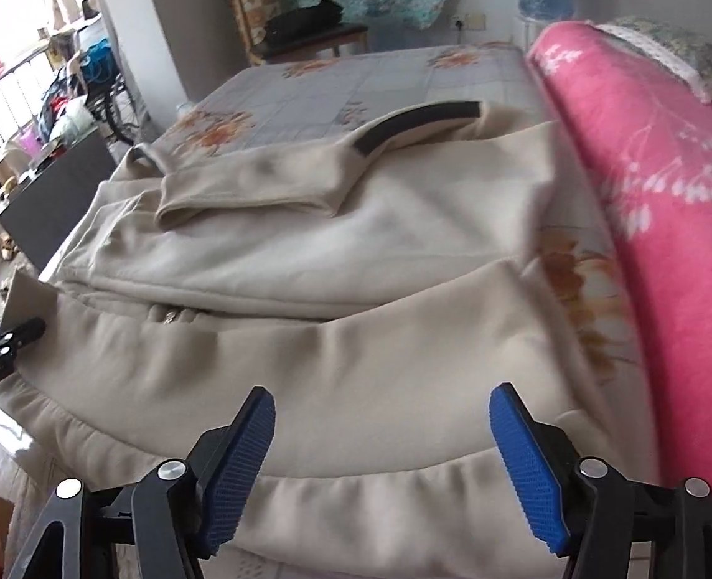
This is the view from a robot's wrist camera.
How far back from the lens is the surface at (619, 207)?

0.242m

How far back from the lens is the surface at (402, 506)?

0.125m

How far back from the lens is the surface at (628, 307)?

0.174m

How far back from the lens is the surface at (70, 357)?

0.238m

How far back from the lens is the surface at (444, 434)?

0.151m

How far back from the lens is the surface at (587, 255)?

0.196m

